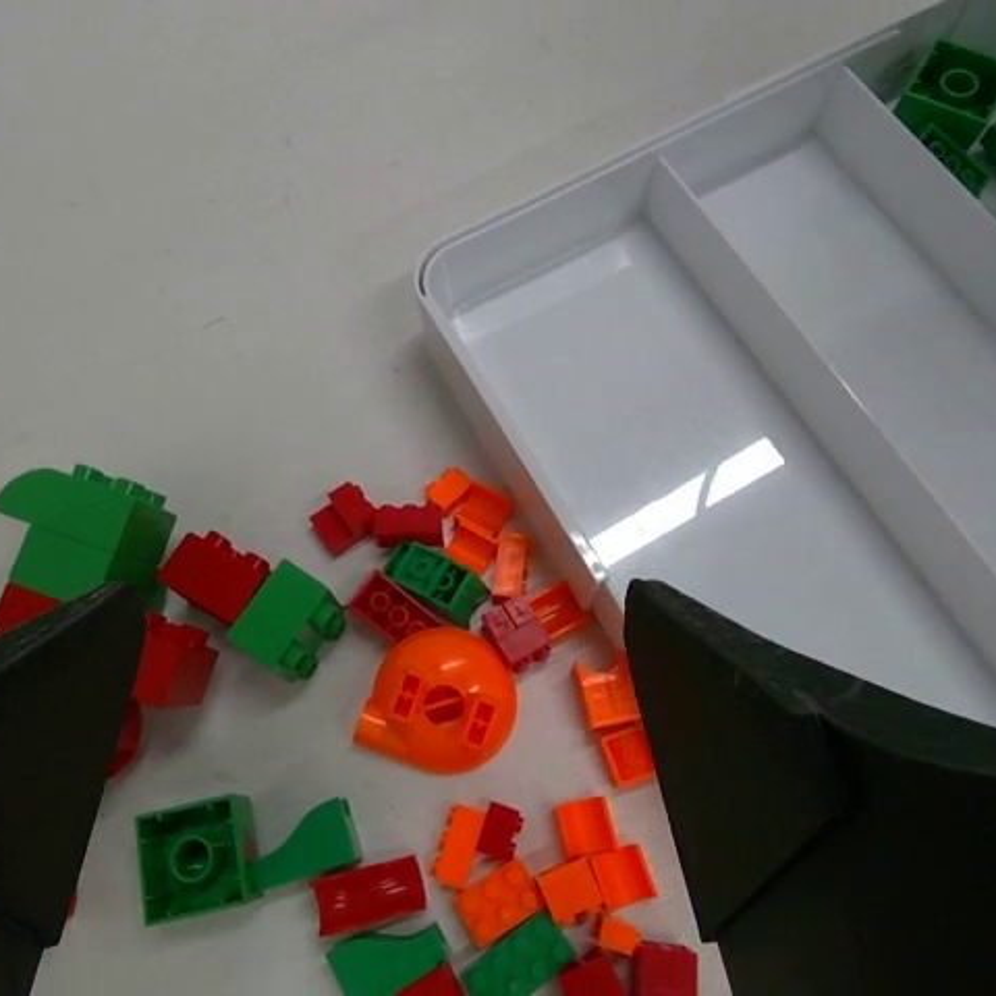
(1) If the green lego at column 198, row 849 is dragged toward the small green square brick at column 957, row 88, which side of the green lego at column 198, row 849 trails, left or right?
Solution: left
(2) In the camera image, the green lego at column 198, row 849 is absent from which side of the small green square brick at column 957, row 88: right or left?
Solution: right
